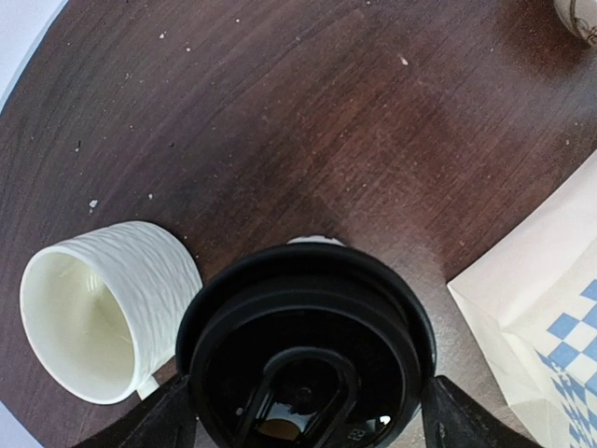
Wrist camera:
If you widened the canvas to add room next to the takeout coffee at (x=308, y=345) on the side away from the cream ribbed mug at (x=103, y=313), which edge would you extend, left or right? Right
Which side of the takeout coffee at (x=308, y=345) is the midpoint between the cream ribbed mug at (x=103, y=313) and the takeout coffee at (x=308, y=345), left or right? Left
